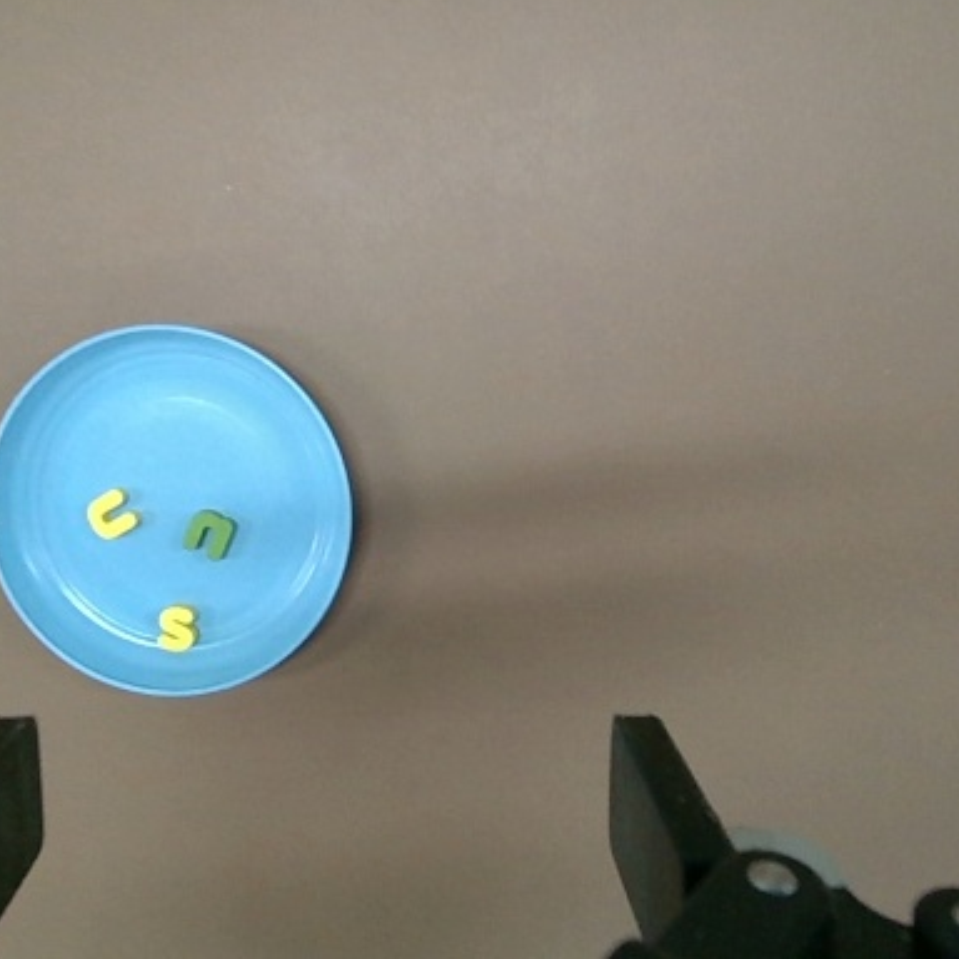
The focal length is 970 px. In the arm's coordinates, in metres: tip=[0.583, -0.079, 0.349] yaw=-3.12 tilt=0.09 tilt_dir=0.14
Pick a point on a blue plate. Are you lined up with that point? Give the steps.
Blue plate: at (173, 415)
Where the gripper would land: (430, 421)
Gap right in the image ≈ -0.138 m
Gap up in the image ≈ 0.005 m
Image right, in the arm's axes = (cos(yaw), sin(yaw)) = (cos(-3.12), sin(-3.12)) = (-1.000, -0.022)
Image up, in the arm's axes = (-sin(yaw), cos(yaw)) = (0.022, -1.000)
Move = gap right × image right + gap up × image up = -0.138 × (-1.000, -0.022) + 0.005 × (0.022, -1.000) = (0.138, -0.002) m
Goal = tip + move = (0.583, -0.079) + (0.138, -0.002) = (0.721, -0.081) m
Length of the move = √(0.138² + (-0.002)²) = 0.138 m
Lined up (within 0.02 m)? 0.138 ≥ 0.02, so no
